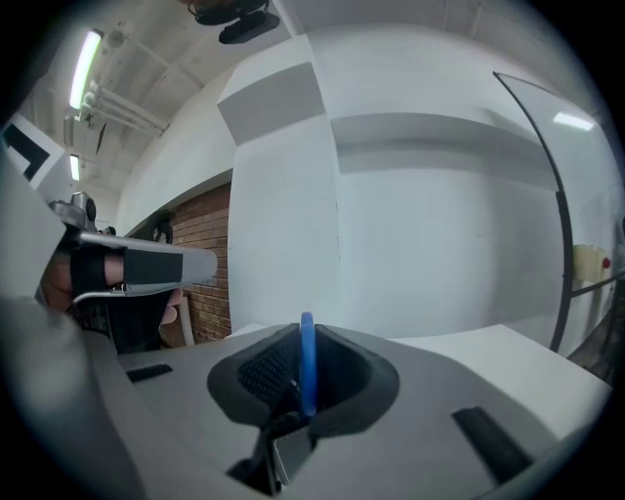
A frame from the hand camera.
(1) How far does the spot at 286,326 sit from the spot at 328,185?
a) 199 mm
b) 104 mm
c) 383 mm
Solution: c) 383 mm
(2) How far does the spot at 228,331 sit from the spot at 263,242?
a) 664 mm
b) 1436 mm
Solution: a) 664 mm
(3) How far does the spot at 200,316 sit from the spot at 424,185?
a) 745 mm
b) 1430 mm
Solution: b) 1430 mm
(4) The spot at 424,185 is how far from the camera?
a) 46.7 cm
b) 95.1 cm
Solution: a) 46.7 cm
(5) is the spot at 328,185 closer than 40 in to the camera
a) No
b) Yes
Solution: b) Yes
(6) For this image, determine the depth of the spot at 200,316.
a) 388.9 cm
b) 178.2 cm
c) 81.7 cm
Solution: c) 81.7 cm
